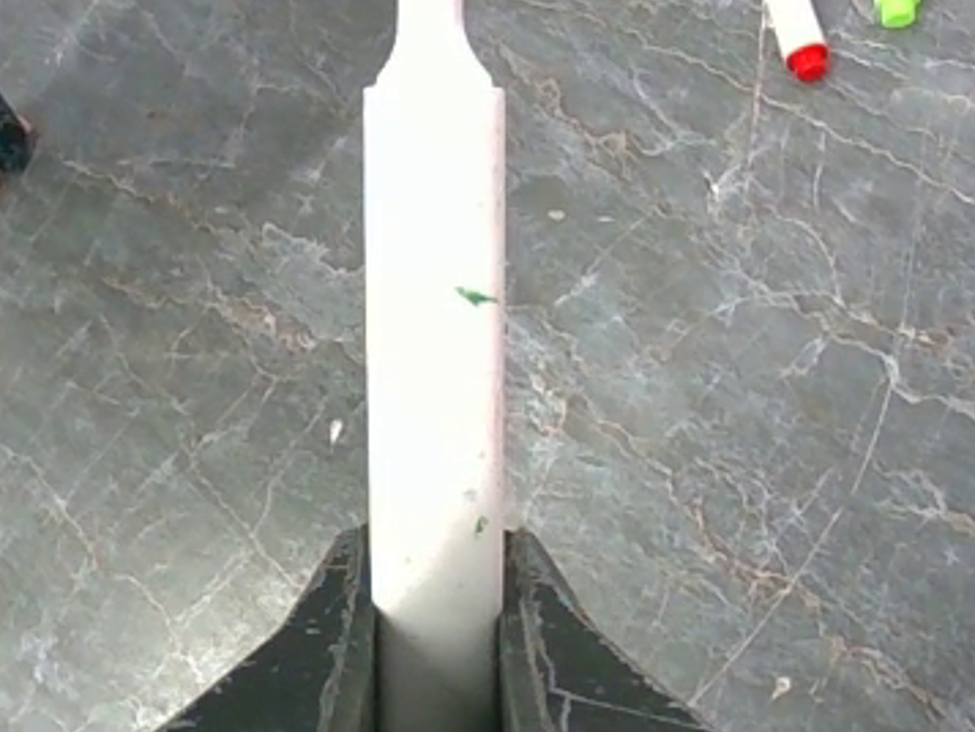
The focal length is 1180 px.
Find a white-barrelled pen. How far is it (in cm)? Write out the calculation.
Pixel: (435, 102)
Edges: (367, 416), (503, 416)
Size in pixels = 503 - 367 = 136 px
True size ≈ 1.3 cm
Distance from the camera = focal length * true size / size in pixels = 1180 * 1.3 / 136 = 11.3 cm
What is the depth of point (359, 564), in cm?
12.8
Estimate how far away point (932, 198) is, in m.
0.262
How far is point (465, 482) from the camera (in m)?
0.111
